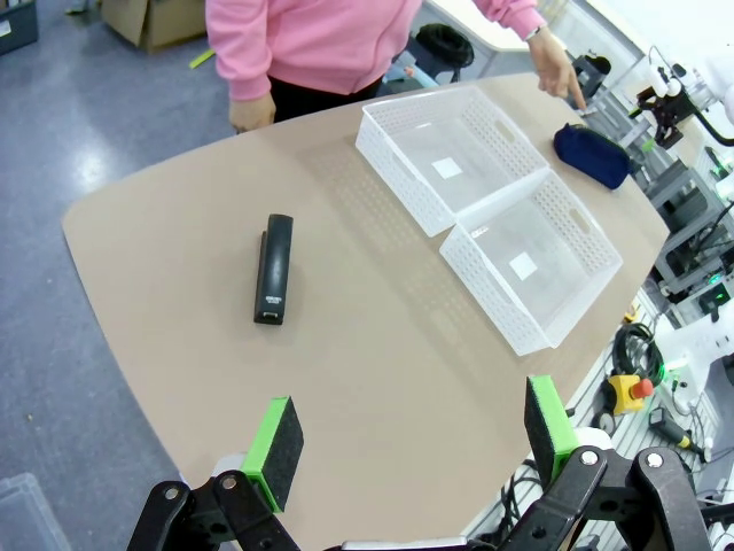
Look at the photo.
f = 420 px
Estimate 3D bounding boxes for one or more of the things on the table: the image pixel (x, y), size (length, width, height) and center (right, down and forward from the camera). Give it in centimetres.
black stapler: [275, 245], [11.2, 3.3, 6.0], [-10.6, -0.3, 45.4] cm

